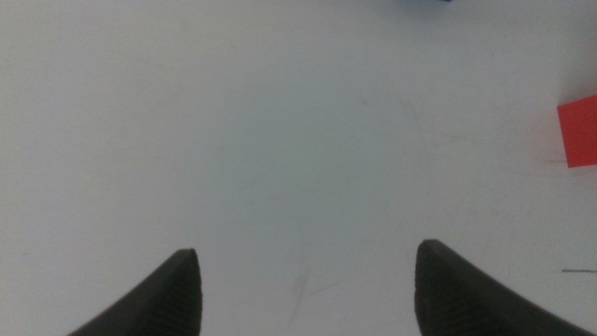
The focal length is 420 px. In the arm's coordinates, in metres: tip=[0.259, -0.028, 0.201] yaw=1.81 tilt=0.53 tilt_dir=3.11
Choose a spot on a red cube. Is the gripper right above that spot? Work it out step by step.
Red cube: pixel (576, 113)
Where the gripper would land: (268, 244)
Error right in the image ~ 0.241 m
Error up in the image ~ 0.090 m
Image right, in the arm's axes = (cos(yaw), sin(yaw)) = (cos(1.81), sin(1.81)) = (-0.237, 0.972)
Image up, in the arm's axes = (-sin(yaw), cos(yaw)) = (-0.972, -0.237)
Move = error right * image right + error up * image up = 0.241 * (-0.237, 0.972) + 0.090 * (-0.972, -0.237) = (-0.145, 0.213) m
Target = tip + move = (0.259, -0.028) + (-0.145, 0.213) = (0.114, 0.185) m
Length of the move = sqrt((-0.145)**2 + 0.213**2) = 0.258 m
Lined up (within 0.02 m)? 0.258 >= 0.02, so no
